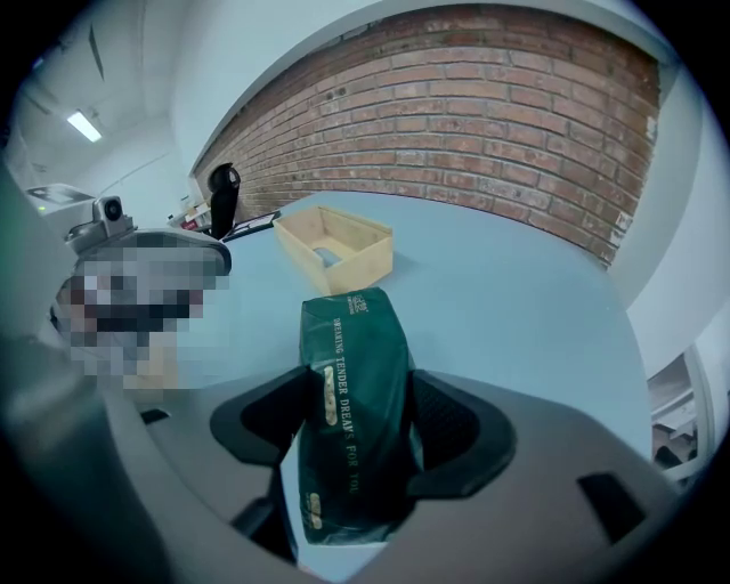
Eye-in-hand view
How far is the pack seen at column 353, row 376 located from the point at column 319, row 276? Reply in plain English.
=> Approximately 16.1cm.
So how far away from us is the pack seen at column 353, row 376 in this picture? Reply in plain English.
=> The depth is 8.5cm.
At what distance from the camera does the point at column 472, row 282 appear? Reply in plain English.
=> 25.7cm or so.
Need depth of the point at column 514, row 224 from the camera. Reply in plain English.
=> I'd say 40.7cm.
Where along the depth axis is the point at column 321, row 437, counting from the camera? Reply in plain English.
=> 6.9cm from the camera.
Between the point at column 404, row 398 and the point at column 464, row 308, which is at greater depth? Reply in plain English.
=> Looks like the point at column 464, row 308.
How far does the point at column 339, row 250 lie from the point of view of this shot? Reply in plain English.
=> Close to 35.2cm.
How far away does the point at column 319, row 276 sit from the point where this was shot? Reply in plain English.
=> I'd say 22.5cm.
